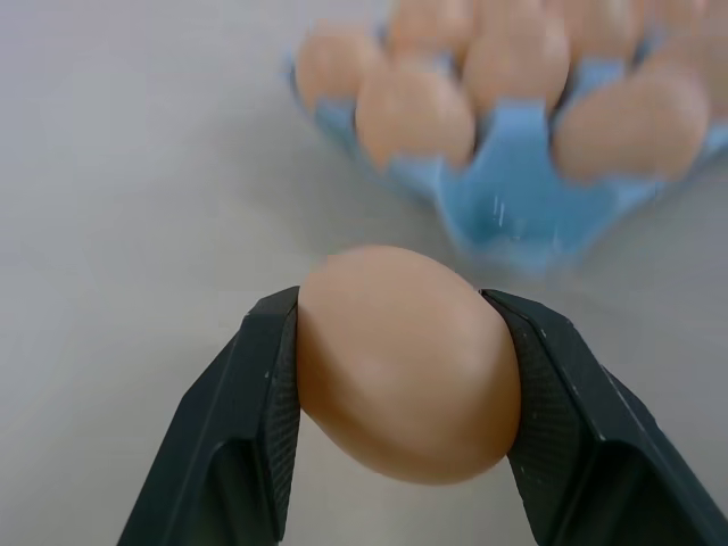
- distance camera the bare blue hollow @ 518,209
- approximately 15.6 cm
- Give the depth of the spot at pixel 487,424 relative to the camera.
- approximately 7.4 cm
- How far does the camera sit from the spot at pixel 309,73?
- approximately 17.0 cm
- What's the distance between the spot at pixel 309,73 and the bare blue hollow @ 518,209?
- approximately 9.3 cm
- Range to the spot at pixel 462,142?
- approximately 15.0 cm
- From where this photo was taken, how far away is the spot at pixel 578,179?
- approximately 14.9 cm
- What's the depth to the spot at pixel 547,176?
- approximately 15.1 cm
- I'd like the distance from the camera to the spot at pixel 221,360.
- approximately 7.1 cm
